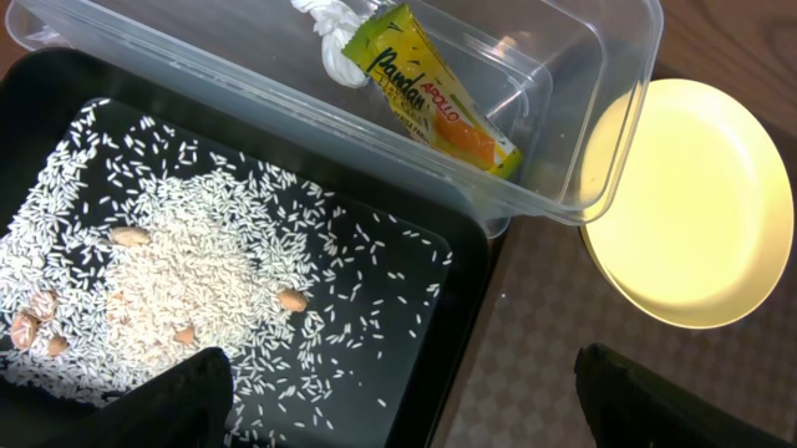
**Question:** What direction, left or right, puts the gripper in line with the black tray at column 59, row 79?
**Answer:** That's left.

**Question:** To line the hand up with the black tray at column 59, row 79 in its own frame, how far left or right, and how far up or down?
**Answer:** It's 7.3 inches left and 1.9 inches up in the gripper's frame.

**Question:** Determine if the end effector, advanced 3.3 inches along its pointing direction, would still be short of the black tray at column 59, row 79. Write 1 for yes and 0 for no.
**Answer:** 1

